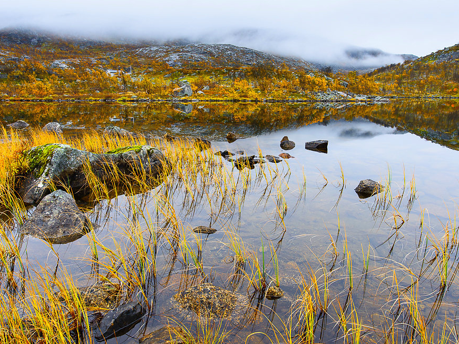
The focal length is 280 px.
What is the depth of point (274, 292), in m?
3.779
